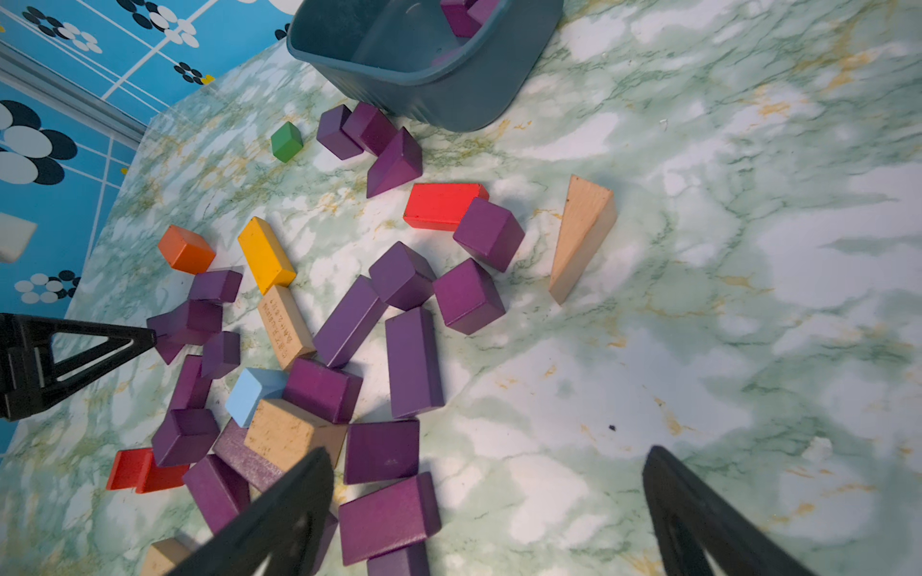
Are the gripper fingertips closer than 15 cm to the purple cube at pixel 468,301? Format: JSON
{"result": true}
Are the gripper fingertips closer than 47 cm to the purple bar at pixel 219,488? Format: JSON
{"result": true}
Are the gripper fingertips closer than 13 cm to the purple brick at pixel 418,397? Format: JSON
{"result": true}
